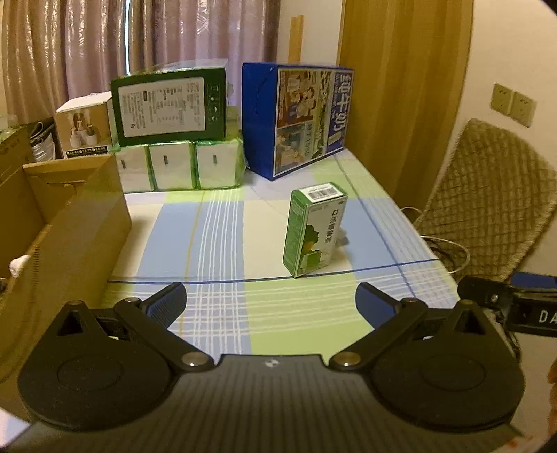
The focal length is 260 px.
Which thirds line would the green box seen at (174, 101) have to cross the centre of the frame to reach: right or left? right
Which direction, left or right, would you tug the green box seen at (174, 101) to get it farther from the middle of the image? left
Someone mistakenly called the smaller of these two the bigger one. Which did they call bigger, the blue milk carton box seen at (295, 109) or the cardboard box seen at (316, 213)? the cardboard box
